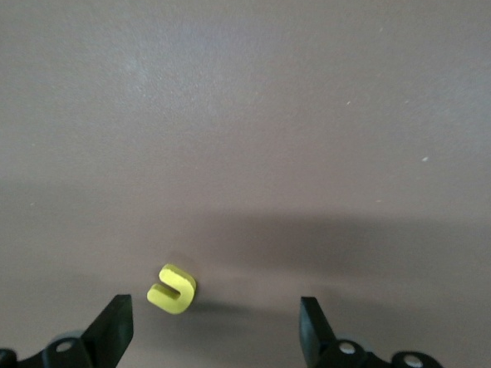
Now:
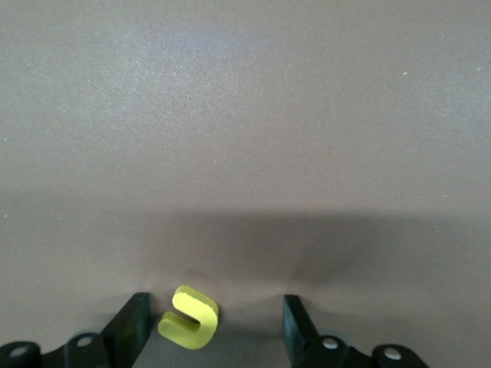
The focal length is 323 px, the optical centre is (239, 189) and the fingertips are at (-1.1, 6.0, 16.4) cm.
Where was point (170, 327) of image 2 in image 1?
[157, 296]
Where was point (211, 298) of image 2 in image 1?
[191, 275]
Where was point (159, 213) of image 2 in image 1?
[151, 206]
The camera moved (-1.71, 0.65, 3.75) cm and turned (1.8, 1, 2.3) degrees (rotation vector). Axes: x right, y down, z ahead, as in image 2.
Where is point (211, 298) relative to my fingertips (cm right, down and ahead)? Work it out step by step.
Same point in image 1: (191, 275)
Lens distortion: small, but the parallax is too slight for a reliable depth
Depth by eye ≈ 15.1 cm
Right of the camera = (x - centre x) × depth / focal length = (211 - 239) × 15.1 / 323 = -1.3 cm
Down from the camera = (y - centre y) × depth / focal length = (298 - 189) × 15.1 / 323 = 5.1 cm
From the fingertips = (right, down, depth) - fingertips = (-1.3, 5.1, 15.1) - (-1.1, 6.0, 16.4) = (-0.2, -0.9, -1.3) cm
Between the fingers? maybe
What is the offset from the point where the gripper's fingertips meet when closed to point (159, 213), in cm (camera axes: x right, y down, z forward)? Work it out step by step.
Same point in image 1: (151, 206)
Lens distortion: small
Without the rotation = (151, 206) rotated by (-1.8, -1, -2.3) degrees = (146, 220)
Disparity in x = 146 - 159 = -13 px
Pixels from centre = 146 - 239 = -93 px
Depth = (focal length × move right - pixels from centre × move ahead) / disparity = (323 × (-1.71) - (-93) × 3.75) / (-13) = (-552.33 - (-348.75)) / (-13) = -203.58 / (-13) = 15.7 cm
Right of the camera = (x - centre x) × depth / focal length = (159 - 239) × 15.7 / 323 = -3.9 cm
Down from the camera = (y - centre y) × depth / focal length = (213 - 189) × 15.7 / 323 = 1.2 cm
From the fingertips = (right, down, depth) - fingertips = (-3.9, 1.2, 15.7) - (-1.1, 6.0, 16.4) = (-2.8, -4.8, -0.7) cm
Between the fingers? no
